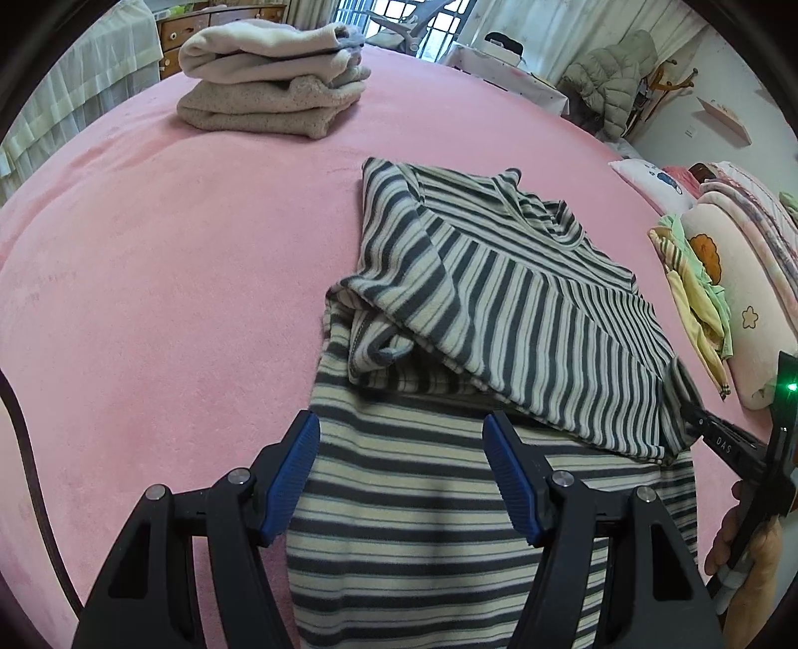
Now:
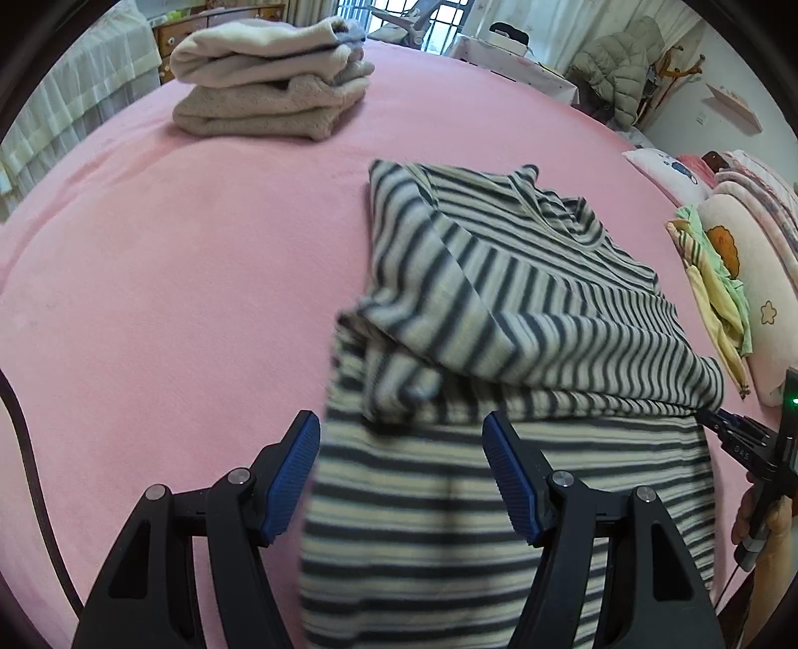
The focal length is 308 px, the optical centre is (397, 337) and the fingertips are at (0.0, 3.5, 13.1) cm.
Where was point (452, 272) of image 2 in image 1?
[431, 256]
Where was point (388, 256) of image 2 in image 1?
[375, 241]
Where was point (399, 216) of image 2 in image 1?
[387, 206]
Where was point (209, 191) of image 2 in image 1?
[211, 181]
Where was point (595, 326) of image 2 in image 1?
[571, 317]
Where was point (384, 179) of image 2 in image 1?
[376, 175]
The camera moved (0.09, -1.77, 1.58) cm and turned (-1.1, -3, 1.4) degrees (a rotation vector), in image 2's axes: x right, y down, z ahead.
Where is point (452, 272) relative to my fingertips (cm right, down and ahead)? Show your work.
In image 1: (431, 256)
Lens distortion: small
With the camera's turn undone = (431, 256) rotated by (1.1, 3, -1.4) degrees = (446, 248)
Shift in y = 248 - 272 = -24 px
Pixels from centre = 248 - 337 = -89 px
Depth = (focal length × move down - pixels from centre × move ahead) / shift = (308 × (-1.77) - (-89) × 1.58) / (-24) = (-545.16 - (-140.62)) / (-24) = -404.54 / (-24) = 16.9 cm
Right of the camera = (x - centre x) × depth / focal length = (452 - 397) × 16.9 / 308 = 3.0 cm
Down from the camera = (y - centre y) × depth / focal length = (272 - 337) × 16.9 / 308 = -3.6 cm
From the fingertips = (right, down, depth) - fingertips = (3.0, -3.6, 16.9) - (0.0, 3.5, 13.1) = (3.0, -7.1, 3.8) cm
If I closed now, would that point be between the fingertips? no
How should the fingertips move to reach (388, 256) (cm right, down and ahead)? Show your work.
In image 1: (375, 241)
Lens distortion: too large to triangulate
Estimated depth ≈ 17.3 cm
Right of the camera ≈ -0.5 cm
Down from the camera ≈ -4.7 cm
From the fingertips = (right, down, depth) - fingertips = (-0.5, -4.7, 17.3) - (0.0, 3.5, 13.1) = (-0.5, -8.2, 4.2) cm
If I closed now, would that point be between the fingertips? no
